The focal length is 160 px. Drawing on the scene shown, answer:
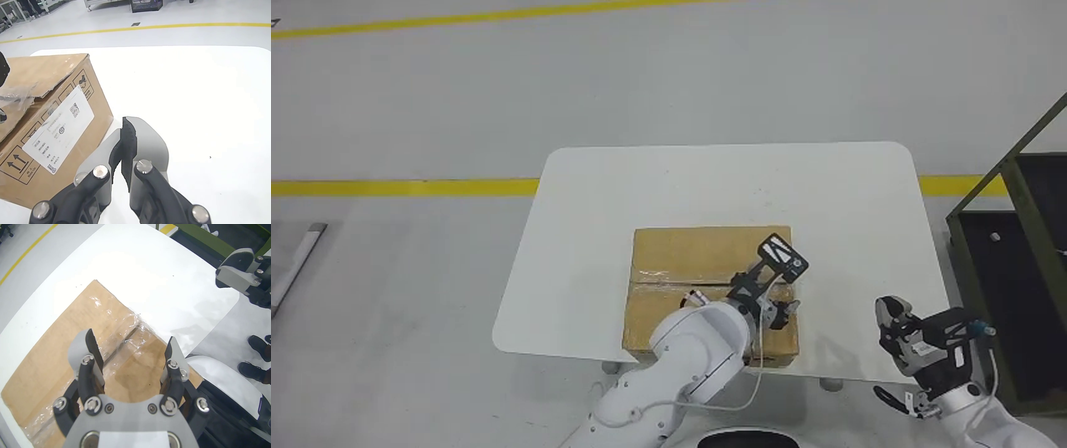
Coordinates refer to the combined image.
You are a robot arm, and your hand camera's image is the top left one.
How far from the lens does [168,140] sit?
0.321 m

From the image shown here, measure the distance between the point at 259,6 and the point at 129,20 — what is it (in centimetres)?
185.3

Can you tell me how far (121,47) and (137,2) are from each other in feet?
8.754

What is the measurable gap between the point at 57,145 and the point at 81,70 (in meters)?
0.122

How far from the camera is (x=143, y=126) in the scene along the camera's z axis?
109mm

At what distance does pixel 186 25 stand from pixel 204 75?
2067 mm

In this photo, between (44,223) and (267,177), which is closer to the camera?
(44,223)

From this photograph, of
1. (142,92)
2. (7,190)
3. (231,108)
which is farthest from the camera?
(142,92)

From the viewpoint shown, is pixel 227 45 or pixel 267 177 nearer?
pixel 267 177

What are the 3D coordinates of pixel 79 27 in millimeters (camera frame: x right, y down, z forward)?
(-1032, -1531, 2952)

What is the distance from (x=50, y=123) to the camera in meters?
0.213

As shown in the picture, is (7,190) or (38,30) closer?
(7,190)

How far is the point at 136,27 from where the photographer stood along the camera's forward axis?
2.407 m

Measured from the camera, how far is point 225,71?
1.427 ft

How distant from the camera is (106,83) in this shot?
1.631 ft

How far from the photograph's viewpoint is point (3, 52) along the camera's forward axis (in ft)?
9.588

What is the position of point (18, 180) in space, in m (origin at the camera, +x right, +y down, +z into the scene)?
(-0.144, 0.083, 0.176)

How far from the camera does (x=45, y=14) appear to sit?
4261mm

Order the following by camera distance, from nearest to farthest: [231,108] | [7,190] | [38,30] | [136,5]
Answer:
[7,190]
[231,108]
[136,5]
[38,30]

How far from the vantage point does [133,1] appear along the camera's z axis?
280.7 cm

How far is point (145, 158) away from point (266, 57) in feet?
1.701

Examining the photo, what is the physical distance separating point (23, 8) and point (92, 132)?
554.3cm

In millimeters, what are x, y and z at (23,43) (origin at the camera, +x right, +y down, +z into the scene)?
(-2178, -1343, 3031)
